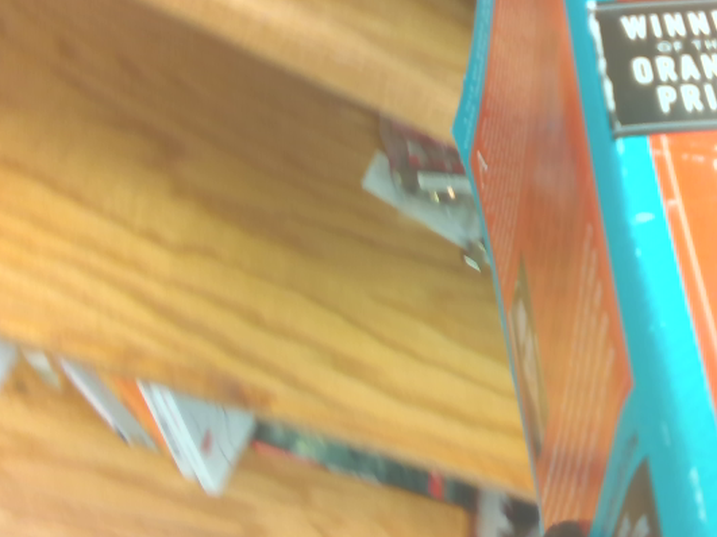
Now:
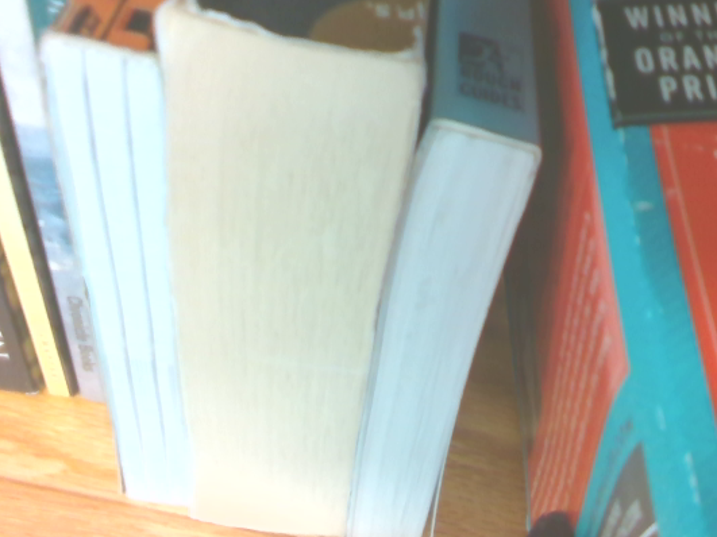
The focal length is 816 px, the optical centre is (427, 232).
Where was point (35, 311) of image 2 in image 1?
out of view
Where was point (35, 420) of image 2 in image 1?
out of view
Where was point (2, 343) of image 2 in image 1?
out of view
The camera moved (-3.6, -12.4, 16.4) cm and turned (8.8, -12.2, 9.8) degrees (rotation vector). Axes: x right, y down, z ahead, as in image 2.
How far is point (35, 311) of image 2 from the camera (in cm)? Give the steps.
In image 1: out of view, so can't triangulate
Estimated depth ≈ 17.7 cm
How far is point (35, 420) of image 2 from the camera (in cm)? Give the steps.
In image 1: out of view, so can't triangulate
Estimated depth ≈ 19.7 cm
